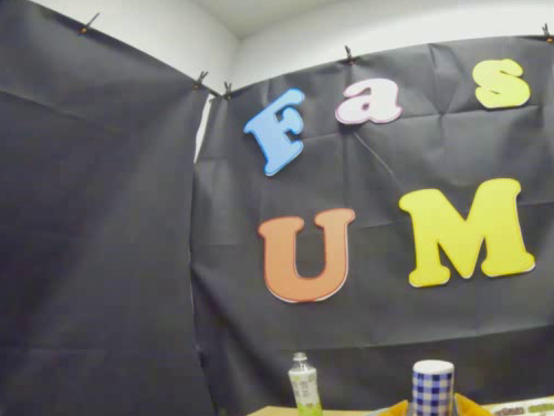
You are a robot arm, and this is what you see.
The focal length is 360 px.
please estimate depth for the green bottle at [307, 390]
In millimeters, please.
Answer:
679
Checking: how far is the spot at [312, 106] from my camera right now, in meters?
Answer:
1.322
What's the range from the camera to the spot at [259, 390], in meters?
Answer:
1.031
